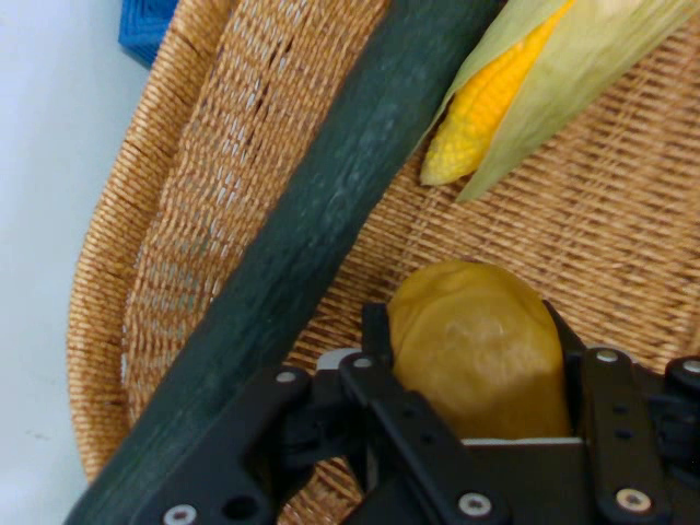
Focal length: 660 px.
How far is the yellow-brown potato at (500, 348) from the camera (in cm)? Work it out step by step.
Physical size ≈ 4.0 cm
Edges: (393, 358), (559, 343)
Size in pixels = √((559 - 393)² + (358 - 343)²) = 167 px
Distance = focal length × physical size / size in pixels = 660 × 4.0 / 167 = 15.8 cm
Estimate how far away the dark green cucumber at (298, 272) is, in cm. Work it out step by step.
Physical size ≈ 3.3 cm
Edges: (251, 243), (325, 289)
Size in pixels = √((325 - 251)² + (289 - 243)²) = 87 px
Distance = focal length × physical size / size in pixels = 660 × 3.3 / 87 = 25.0 cm
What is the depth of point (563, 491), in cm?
10.4
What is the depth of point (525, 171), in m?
0.280
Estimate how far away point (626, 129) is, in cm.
27.1
